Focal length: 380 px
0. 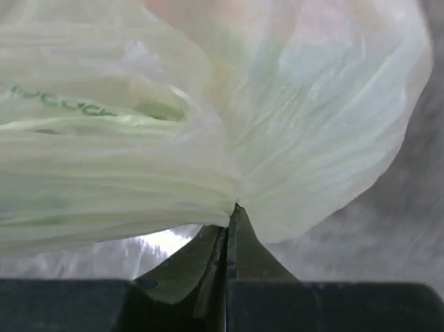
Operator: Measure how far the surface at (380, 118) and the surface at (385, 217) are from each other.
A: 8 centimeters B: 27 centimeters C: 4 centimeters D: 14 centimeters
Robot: A: 8 centimeters
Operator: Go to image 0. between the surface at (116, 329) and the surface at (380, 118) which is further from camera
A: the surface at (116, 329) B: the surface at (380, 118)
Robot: B: the surface at (380, 118)
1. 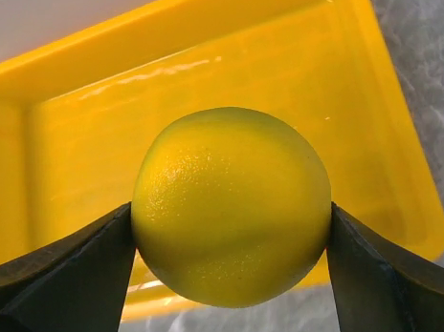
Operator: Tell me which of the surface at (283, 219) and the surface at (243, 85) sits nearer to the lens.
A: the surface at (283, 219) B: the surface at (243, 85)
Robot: A: the surface at (283, 219)
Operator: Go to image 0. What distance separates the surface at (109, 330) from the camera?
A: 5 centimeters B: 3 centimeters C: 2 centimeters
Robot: B: 3 centimeters
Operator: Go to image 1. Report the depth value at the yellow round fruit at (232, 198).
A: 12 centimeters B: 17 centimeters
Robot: A: 12 centimeters
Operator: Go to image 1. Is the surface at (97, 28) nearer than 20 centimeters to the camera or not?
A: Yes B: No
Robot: B: No
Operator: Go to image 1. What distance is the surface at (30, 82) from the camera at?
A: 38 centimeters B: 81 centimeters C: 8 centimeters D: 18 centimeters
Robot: A: 38 centimeters
